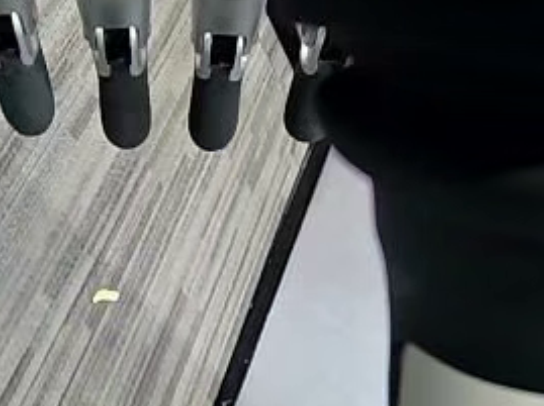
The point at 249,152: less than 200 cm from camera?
yes
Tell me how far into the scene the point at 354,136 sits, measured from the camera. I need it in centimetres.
6.9 cm
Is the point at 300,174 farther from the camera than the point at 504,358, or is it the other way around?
the point at 300,174
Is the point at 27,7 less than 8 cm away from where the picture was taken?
no
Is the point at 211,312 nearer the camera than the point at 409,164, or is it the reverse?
the point at 409,164
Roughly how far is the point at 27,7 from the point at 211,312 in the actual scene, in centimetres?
108.9 cm
